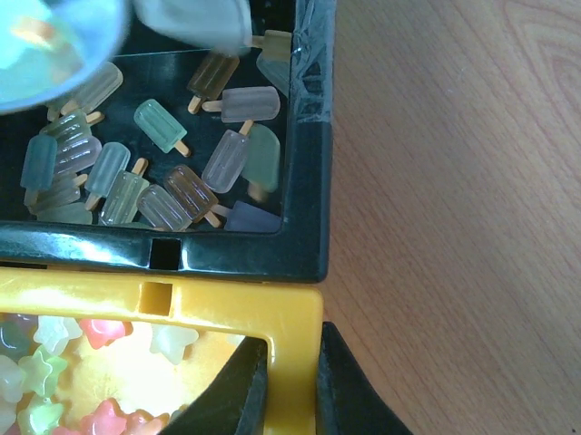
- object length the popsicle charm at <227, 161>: 34 millimeters
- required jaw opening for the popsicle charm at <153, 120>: 15 millimeters
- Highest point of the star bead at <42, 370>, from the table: 34 millimeters
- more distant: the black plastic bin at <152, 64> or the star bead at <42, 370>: the black plastic bin
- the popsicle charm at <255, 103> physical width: 16 millimeters
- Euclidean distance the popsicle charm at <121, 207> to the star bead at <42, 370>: 70 millimeters
